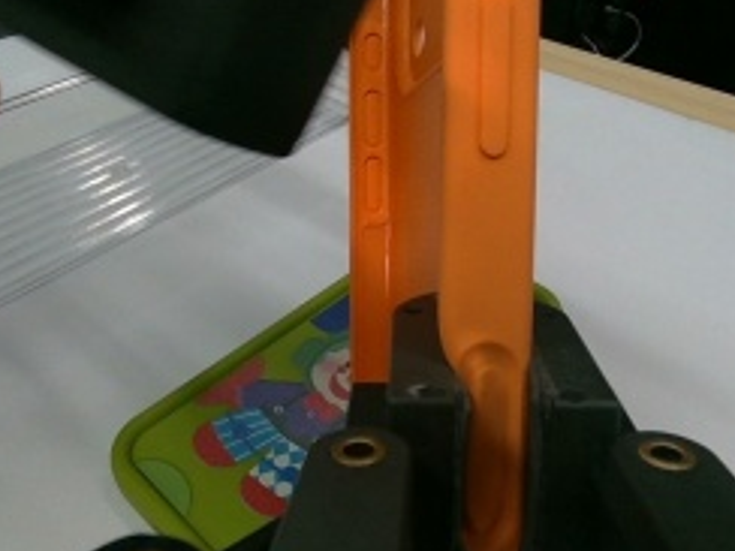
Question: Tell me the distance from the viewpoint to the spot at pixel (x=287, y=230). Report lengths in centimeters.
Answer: 30 centimeters

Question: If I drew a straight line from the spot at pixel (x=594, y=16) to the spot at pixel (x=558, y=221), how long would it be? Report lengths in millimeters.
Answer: 1391 millimeters

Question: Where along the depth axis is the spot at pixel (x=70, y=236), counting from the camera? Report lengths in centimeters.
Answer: 30 centimeters

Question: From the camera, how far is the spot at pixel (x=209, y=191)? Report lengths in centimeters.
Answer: 32 centimeters

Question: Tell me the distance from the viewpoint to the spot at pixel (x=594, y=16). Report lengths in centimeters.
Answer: 149 centimeters

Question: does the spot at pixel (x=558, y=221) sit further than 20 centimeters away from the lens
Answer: yes

